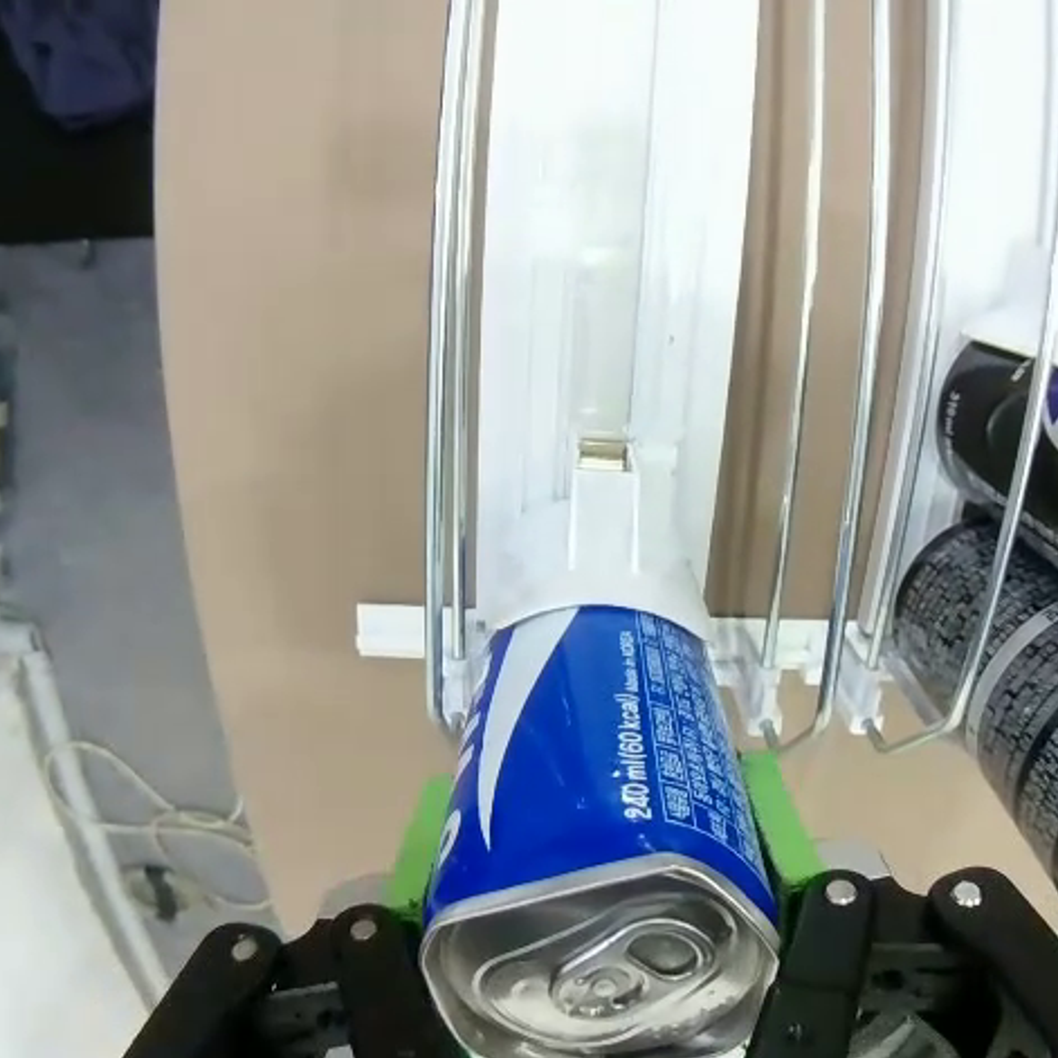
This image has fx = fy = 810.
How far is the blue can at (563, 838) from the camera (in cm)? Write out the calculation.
True size ≈ 4.5 cm
Opposite edges: (441, 838), (758, 838)
Size in the image = 758 - 441 = 317 px
Depth = focal length × true size / size in the image = 810 × 4.5 / 317 = 11.5 cm
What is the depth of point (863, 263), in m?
0.198
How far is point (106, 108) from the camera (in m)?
0.545
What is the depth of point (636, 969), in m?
0.101
